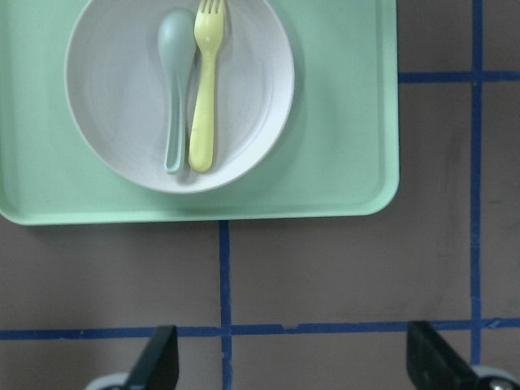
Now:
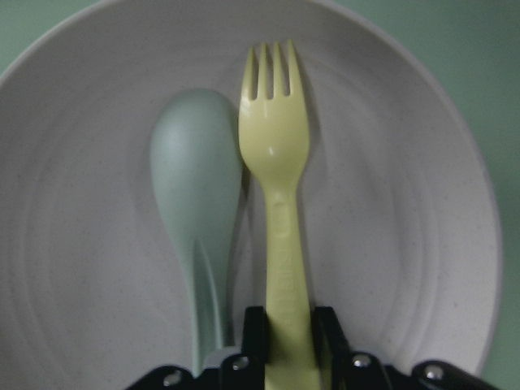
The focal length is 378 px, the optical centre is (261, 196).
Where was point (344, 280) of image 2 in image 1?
[237, 101]
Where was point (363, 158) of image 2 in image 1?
[250, 47]
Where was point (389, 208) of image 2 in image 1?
[259, 70]
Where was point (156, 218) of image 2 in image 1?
[157, 64]
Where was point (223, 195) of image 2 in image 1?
[187, 52]
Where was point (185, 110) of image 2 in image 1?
[174, 15]
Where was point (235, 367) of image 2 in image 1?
on the gripper
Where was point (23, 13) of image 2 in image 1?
out of view
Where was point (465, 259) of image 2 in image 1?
[284, 89]
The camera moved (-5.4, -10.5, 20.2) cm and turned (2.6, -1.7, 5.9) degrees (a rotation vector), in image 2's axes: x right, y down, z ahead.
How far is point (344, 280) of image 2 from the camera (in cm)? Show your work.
Match in image 1: (237, 101)
Lens distortion: small
Corrected for the turn = (237, 101) rotated by (-2.6, 1.7, -5.9) degrees = (240, 122)
Shift in y = 122 - 280 = -158 px
Pixels from centre = 122 - 196 = -74 px
Depth = (focal length * move down - pixels from centre * move ahead) / shift = (378 * (-10.5) - (-74) * 20.2) / (-158) = (-3969 - (-1494.8)) / (-158) = -2474.2 / (-158) = 15.7 cm
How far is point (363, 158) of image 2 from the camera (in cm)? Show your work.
Match in image 1: (250, 47)
Lens distortion: small
Corrected for the turn = (250, 47) rotated by (-2.6, 1.7, -5.9) degrees = (247, 68)
Shift in x = 247 - 363 = -116 px
Pixels from centre = 247 - 261 = -14 px
Depth = (focal length * move right - pixels from centre * move ahead) / shift = (378 * (-5.4) - (-14) * 20.2) / (-116) = (-2041.2 - (-282.8)) / (-116) = -1758.4 / (-116) = 15.2 cm
